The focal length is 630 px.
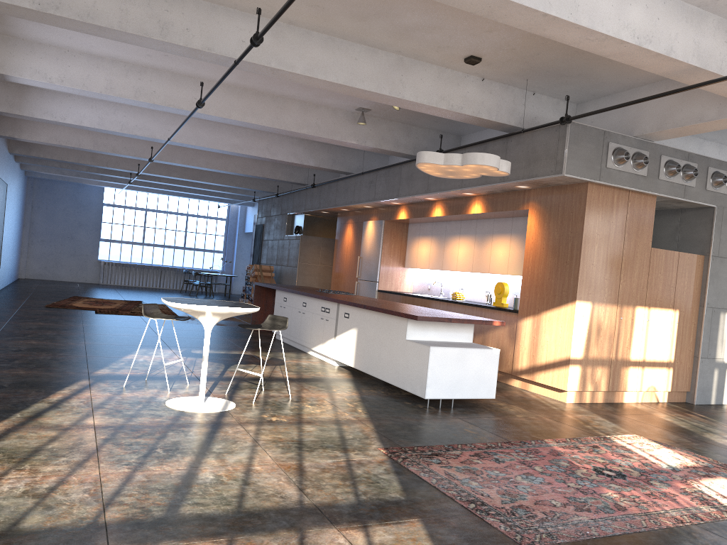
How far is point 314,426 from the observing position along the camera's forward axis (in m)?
5.39

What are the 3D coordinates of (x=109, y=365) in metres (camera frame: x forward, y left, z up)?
(7.27, 3.24, -0.92)

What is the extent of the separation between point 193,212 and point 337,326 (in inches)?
701

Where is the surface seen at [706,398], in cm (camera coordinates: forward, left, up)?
(869, -438, -155)

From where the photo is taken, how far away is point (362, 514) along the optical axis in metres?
3.54

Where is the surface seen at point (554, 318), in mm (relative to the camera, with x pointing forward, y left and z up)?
(7949, -2081, -414)

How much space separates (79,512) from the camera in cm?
321

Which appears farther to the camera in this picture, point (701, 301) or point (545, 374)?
point (701, 301)

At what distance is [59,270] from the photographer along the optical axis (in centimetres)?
2272

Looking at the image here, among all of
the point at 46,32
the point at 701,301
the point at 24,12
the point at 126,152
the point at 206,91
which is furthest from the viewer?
the point at 126,152

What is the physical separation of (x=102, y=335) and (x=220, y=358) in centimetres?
245

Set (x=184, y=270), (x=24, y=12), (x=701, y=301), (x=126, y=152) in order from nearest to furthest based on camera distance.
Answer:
(x=24, y=12) < (x=701, y=301) < (x=126, y=152) < (x=184, y=270)

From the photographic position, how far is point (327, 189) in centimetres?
1419

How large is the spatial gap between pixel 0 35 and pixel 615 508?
29.4 feet

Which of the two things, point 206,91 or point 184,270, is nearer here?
point 206,91

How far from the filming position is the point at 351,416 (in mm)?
5919

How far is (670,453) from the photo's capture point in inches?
218

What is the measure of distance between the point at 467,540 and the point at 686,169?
6548 millimetres

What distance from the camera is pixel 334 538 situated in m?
3.19

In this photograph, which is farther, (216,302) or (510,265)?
(510,265)

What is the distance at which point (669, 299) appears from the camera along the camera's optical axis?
8.37 m

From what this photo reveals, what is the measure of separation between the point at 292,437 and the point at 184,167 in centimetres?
1411

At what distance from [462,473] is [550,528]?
95 centimetres
